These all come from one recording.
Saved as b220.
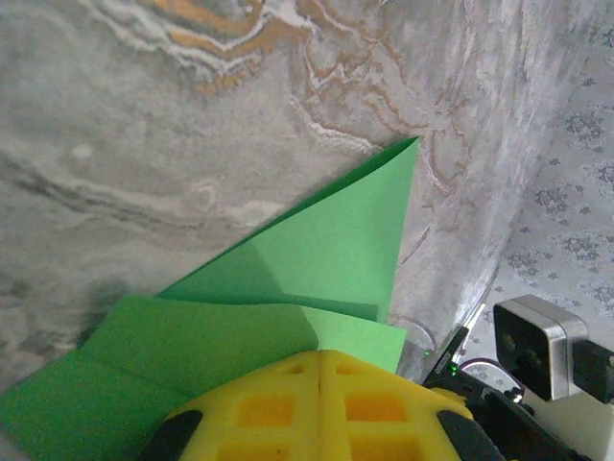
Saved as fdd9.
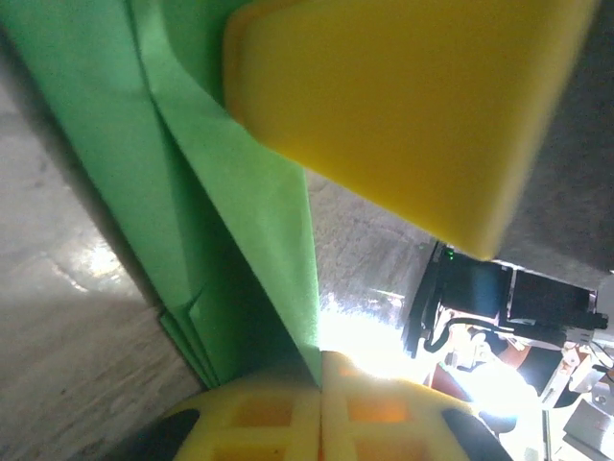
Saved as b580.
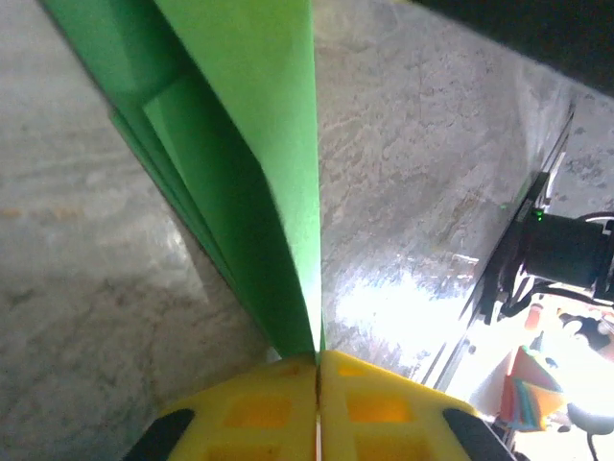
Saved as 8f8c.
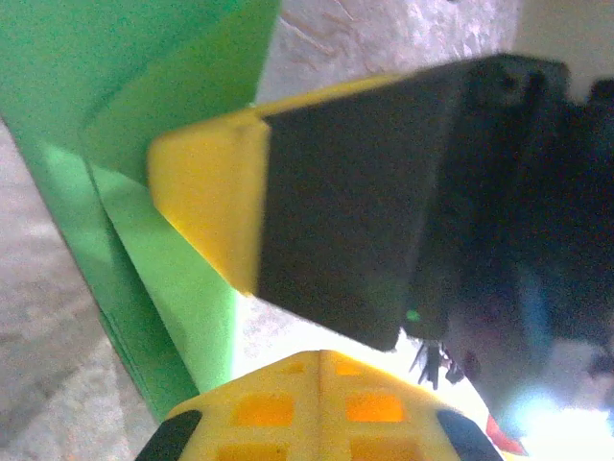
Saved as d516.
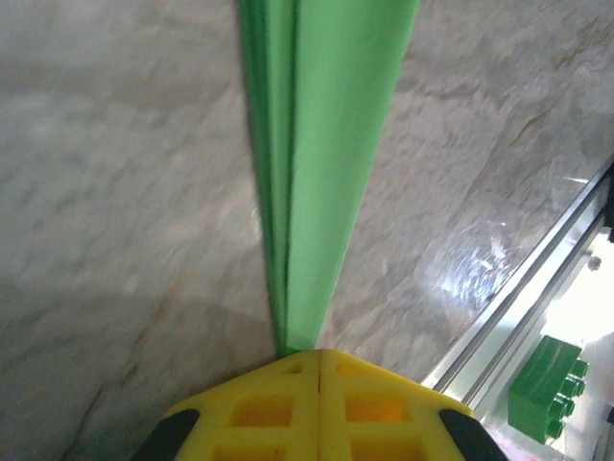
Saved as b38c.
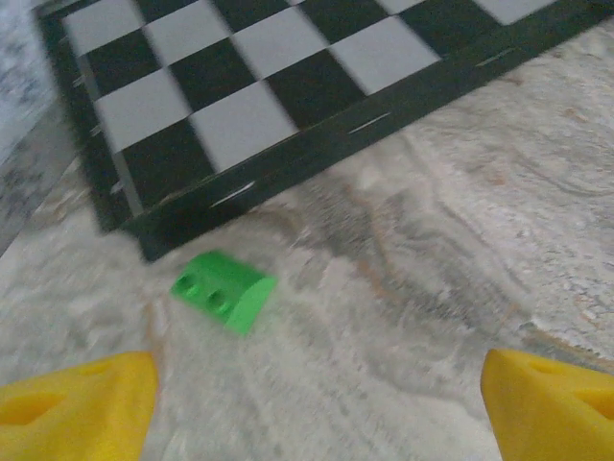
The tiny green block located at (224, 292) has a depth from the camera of 16.1 cm.
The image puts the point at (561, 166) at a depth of 19.7 cm.
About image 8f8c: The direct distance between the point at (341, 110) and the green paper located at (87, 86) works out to 5.6 cm.
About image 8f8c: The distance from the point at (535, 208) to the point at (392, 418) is 4.9 cm.
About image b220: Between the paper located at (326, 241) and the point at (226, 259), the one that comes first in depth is the point at (226, 259).
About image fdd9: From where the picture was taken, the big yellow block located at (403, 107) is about 4.3 cm away.
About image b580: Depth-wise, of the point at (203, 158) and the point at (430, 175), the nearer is the point at (203, 158).
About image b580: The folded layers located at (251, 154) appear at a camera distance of 6.9 cm.
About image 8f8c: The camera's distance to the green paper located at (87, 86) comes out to 7.9 cm.
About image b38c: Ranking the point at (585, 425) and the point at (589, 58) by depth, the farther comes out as the point at (589, 58).
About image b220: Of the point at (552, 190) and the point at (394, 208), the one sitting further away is the point at (552, 190).
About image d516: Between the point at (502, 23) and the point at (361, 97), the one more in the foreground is the point at (361, 97).
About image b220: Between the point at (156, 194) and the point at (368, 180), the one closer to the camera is the point at (156, 194).
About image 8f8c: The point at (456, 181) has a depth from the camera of 7.6 cm.
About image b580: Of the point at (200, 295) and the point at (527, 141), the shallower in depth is the point at (200, 295).
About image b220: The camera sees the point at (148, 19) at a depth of 3.7 cm.
